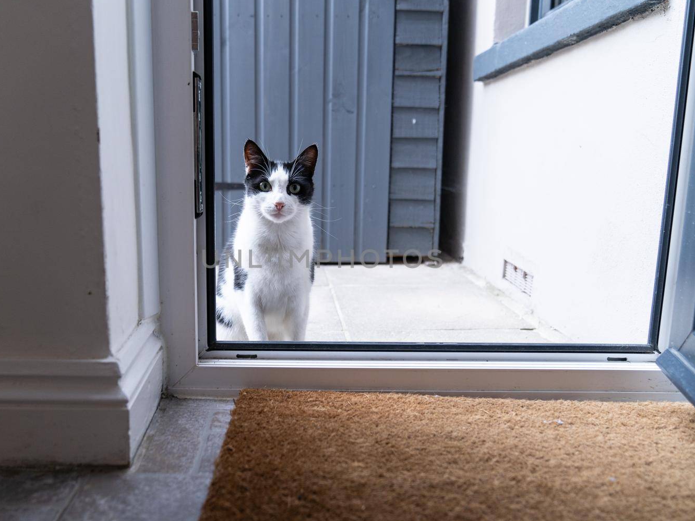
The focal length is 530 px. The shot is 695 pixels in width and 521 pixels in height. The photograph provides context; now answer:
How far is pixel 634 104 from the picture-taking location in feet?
5.03

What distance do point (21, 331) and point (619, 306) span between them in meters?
1.54

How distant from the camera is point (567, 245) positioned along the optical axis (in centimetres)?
196

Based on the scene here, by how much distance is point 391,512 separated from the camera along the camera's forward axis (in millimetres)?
693

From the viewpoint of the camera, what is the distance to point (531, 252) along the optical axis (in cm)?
228

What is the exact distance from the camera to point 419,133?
3.26 metres

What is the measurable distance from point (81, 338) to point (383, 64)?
277cm

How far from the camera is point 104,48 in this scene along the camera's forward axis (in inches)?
28.8

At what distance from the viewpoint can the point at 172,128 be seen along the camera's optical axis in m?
0.94

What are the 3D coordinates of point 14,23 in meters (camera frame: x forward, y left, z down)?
(0.69, 0.45, -0.32)

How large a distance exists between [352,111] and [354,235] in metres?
0.76

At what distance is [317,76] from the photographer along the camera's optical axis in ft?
10.2

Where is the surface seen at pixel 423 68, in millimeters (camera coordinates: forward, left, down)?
(3203, -457, -1162)

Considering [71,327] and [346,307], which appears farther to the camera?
[346,307]

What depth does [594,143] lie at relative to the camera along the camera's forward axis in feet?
5.85

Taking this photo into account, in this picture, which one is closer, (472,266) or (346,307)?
(346,307)

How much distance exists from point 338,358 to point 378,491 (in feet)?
1.30

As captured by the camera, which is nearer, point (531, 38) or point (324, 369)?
point (324, 369)

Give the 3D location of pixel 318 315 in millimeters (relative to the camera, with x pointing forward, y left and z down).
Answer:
(2223, 124, 234)

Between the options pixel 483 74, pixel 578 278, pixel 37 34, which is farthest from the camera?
pixel 483 74

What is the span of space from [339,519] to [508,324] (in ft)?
5.27

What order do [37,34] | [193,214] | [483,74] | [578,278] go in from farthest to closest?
[483,74], [578,278], [193,214], [37,34]

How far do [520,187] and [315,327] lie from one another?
1.14 m
